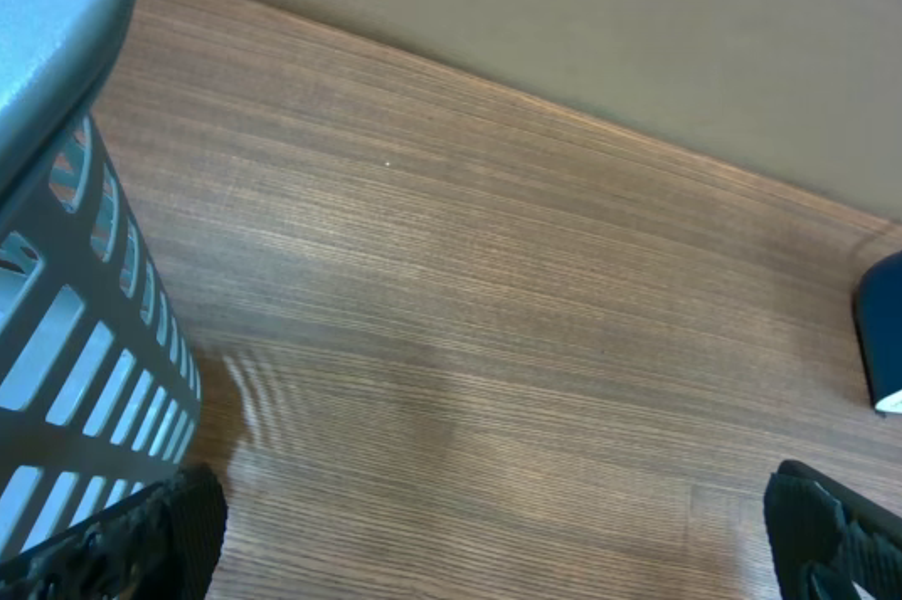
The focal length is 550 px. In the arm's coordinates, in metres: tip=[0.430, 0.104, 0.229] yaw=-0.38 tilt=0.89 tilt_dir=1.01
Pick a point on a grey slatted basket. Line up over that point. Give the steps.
Grey slatted basket: at (79, 380)
Going straight down, the gripper lands at: (402, 523)
Offset right in the picture: about -0.098 m
Offset up in the picture: about 0.030 m
Picture right, in the arm's axes = (cos(yaw), sin(yaw)) = (cos(-0.38), sin(-0.38)) = (0.929, -0.371)
Picture up, in the arm's axes = (-sin(yaw), cos(yaw)) = (0.371, 0.929)
Move = offset right * picture right + offset up * picture up = -0.098 * (0.929, -0.371) + 0.030 * (0.371, 0.929) = (-0.080, 0.064) m
Goal = tip + move = (0.430, 0.104) + (-0.080, 0.064) = (0.350, 0.168) m
Length of the move = sqrt((-0.080)^2 + 0.064^2) = 0.102 m
Lined up to begin with (within 0.02 m)? 0.102 >= 0.02, so no
